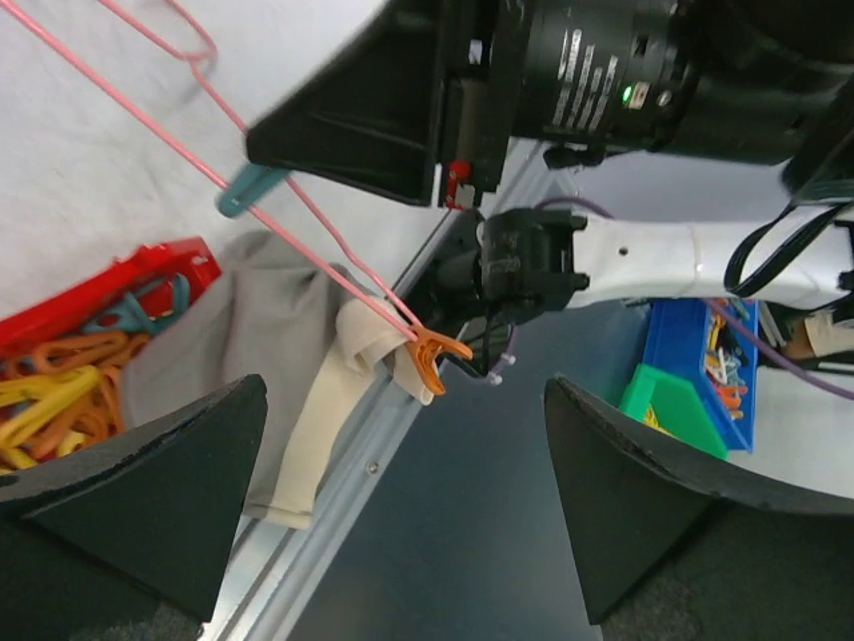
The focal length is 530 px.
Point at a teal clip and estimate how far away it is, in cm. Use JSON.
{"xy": [256, 179], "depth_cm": 23.0}
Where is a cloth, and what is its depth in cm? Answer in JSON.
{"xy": [274, 319], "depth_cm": 32.0}
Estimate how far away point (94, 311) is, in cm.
27.6
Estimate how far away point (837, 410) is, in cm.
215.5
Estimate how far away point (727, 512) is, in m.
0.06
